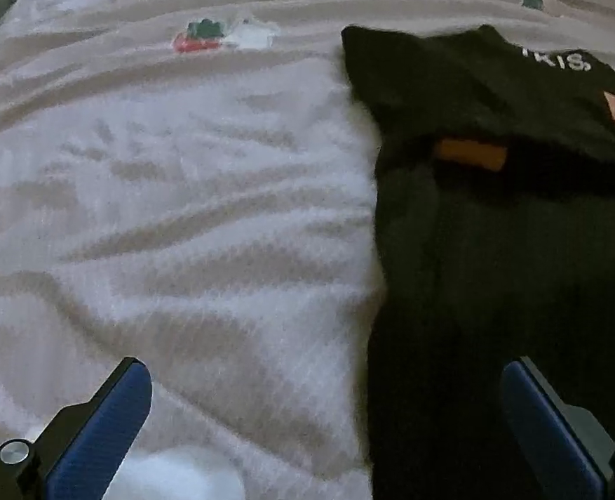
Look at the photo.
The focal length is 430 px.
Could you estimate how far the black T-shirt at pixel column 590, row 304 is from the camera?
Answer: 16.4cm
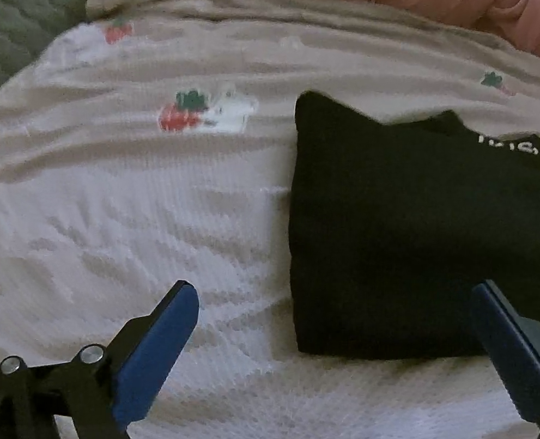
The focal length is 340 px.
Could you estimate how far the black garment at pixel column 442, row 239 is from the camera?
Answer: 19.7cm
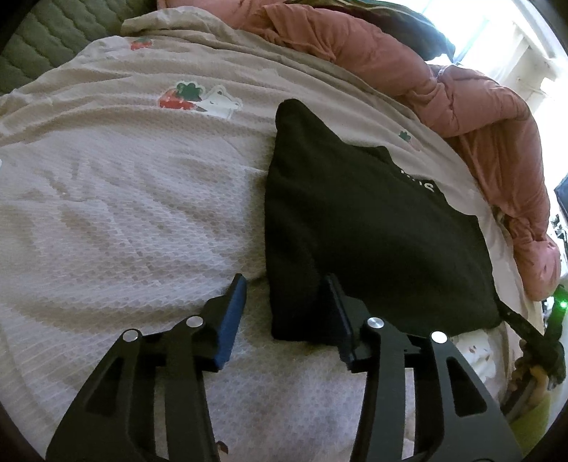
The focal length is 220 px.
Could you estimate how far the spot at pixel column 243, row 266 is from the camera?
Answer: 12.5cm
